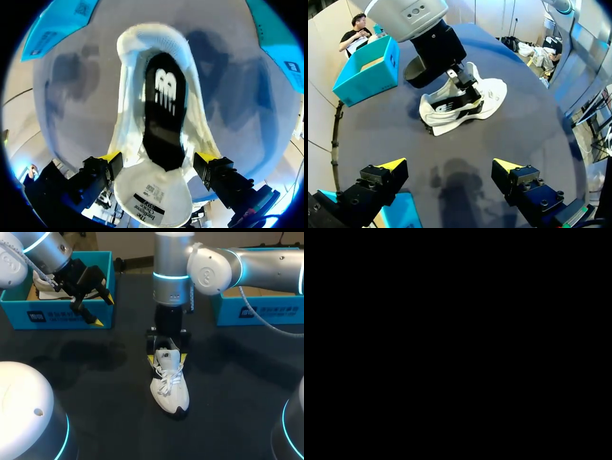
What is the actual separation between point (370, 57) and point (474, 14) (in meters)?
1.97

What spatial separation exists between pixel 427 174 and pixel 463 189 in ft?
0.34

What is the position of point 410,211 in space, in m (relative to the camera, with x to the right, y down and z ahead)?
(-0.123, 0.258, 0.215)

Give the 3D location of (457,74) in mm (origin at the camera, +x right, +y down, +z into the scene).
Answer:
(-4, -67, 199)

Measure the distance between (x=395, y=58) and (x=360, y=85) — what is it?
22.1 cm

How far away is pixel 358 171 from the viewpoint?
25.9 cm

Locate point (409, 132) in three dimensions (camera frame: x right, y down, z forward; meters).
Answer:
(-0.153, 0.057, 0.341)

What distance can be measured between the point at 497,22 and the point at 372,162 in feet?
8.73

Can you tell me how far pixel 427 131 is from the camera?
0.34 m

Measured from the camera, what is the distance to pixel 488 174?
0.925 ft

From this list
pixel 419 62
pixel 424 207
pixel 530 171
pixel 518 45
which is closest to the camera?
pixel 530 171

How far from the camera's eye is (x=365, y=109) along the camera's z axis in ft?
1.27

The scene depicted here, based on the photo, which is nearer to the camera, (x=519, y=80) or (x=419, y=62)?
(x=419, y=62)

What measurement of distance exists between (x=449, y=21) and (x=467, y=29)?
140.0 centimetres

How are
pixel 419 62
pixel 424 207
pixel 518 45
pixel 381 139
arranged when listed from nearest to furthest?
1. pixel 419 62
2. pixel 424 207
3. pixel 381 139
4. pixel 518 45

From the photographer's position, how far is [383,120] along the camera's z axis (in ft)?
1.19

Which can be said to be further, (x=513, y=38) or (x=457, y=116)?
(x=513, y=38)

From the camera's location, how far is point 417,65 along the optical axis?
0.19 meters

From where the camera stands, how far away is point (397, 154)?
30.4cm

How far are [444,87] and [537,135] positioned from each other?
33.5 cm

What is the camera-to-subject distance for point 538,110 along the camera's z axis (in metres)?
0.38

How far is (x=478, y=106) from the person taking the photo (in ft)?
1.05
